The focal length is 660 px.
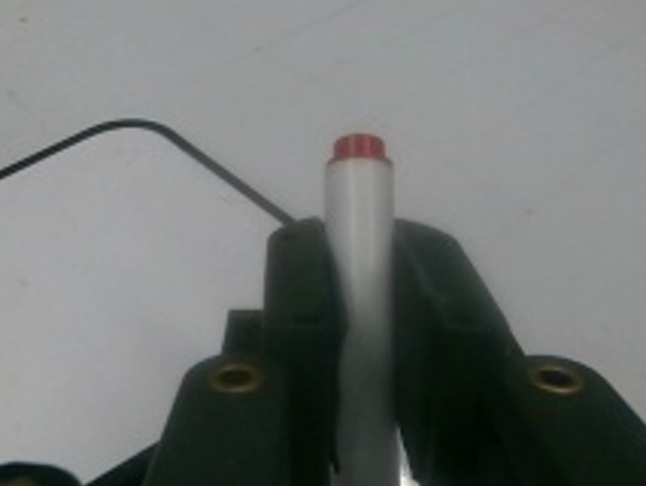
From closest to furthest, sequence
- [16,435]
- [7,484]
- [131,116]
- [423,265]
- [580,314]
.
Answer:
1. [7,484]
2. [423,265]
3. [16,435]
4. [580,314]
5. [131,116]

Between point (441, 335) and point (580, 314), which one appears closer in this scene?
point (441, 335)

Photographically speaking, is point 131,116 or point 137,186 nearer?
point 137,186

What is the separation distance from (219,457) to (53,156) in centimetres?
16.6

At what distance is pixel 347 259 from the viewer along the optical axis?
95mm

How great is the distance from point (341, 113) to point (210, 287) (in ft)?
0.283

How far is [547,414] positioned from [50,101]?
20.8 cm

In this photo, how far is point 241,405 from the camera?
0.066 meters

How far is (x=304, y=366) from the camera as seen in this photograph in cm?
7.7

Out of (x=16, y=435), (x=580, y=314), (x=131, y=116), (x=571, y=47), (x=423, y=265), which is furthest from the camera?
(x=571, y=47)

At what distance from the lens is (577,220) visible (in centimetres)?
19.1

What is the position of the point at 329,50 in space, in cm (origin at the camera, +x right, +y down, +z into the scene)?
(0.2, -7.3, 25.2)

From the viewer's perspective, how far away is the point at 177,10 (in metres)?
0.272

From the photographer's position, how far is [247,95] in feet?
0.753

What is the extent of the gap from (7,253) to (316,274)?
11.8cm

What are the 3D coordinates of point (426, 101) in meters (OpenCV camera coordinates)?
(0.035, -0.049, 0.230)

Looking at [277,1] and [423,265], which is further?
[277,1]

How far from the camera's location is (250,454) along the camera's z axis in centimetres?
6.0

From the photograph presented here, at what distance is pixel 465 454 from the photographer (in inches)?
3.05

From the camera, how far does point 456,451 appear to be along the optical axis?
3.05 inches

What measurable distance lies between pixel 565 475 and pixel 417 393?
2.7 centimetres

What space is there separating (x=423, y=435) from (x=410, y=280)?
2.0 centimetres

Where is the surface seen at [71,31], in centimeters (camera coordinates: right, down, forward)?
(-9.9, -8.3, 25.7)
